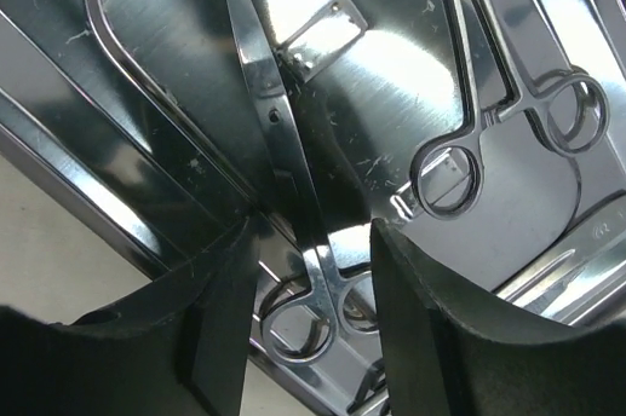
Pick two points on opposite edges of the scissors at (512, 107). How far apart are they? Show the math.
True size: about 6.2 cm
Endpoints: (415, 157), (584, 72)
Size in pixels = sqrt((584 - 415)^2 + (157 - 72)^2) = 189 px
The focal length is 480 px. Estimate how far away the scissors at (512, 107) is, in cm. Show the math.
Distance = focal length * true size / size in pixels = 480 * 6.2 / 189 = 15.7 cm
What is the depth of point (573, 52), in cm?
15.1
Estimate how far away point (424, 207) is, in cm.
15.6
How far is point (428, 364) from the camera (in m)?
0.07
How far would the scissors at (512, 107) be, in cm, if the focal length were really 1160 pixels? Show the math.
Distance = focal length * true size / size in pixels = 1160 * 6.2 / 189 = 38.1 cm
